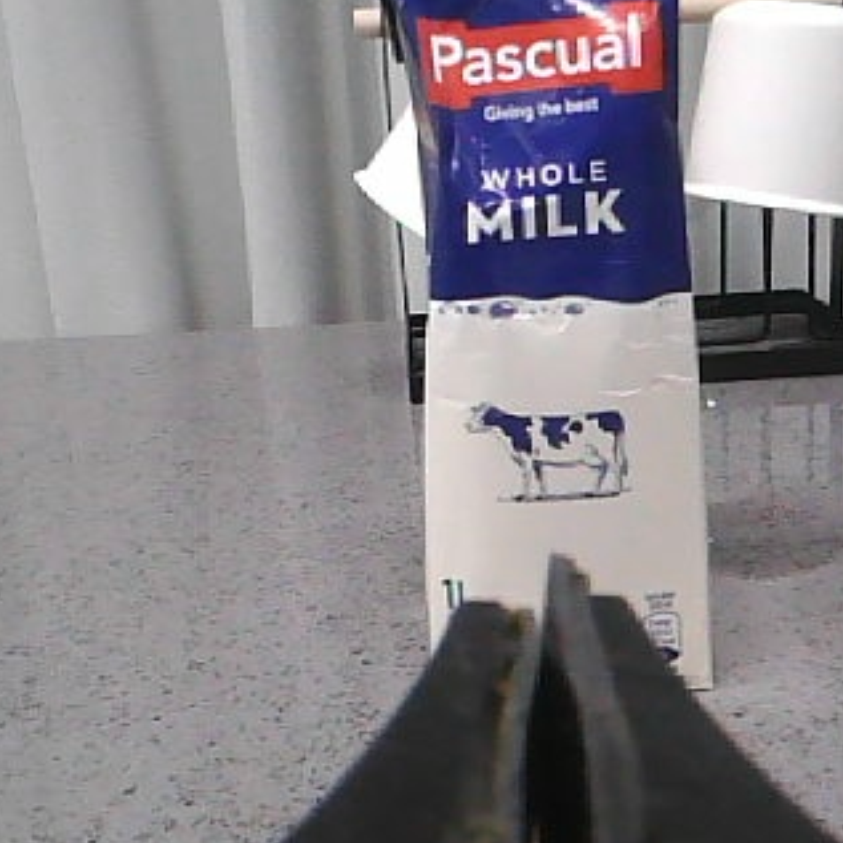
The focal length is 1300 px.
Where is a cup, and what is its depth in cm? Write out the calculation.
Position in the image: (796, 75)
Edges: (805, 212), (833, 7)
Size in the image = sqrt((833 - 805)^2 + (212 - 7)^2) = 207 px
Real size: about 8.7 cm
Depth = focal length * real size / size in the image = 1300 * 8.7 / 207 = 54.6 cm
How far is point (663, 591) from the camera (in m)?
0.337
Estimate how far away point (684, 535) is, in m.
0.333
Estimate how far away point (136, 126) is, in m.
0.761
